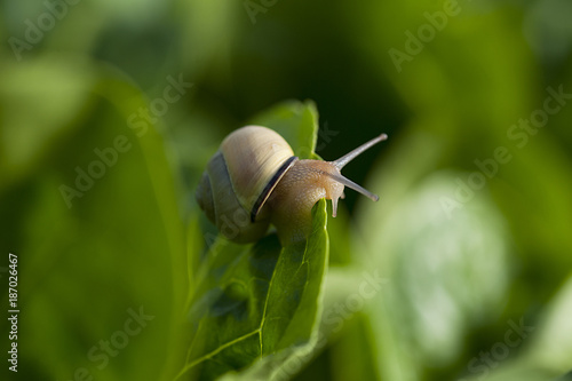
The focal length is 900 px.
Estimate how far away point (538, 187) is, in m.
0.206
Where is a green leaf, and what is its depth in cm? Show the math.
Location: (260, 284)
Edge pixels: (230, 378), (312, 103)
Apparent size = sqrt((312 - 230)^2 + (378 - 103)^2) = 287 px
True size: about 4.6 cm
Distance from the camera = focal length * true size / apparent size = 900 * 4.6 / 287 = 14.4 cm
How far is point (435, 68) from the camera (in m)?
0.215
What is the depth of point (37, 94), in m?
0.142
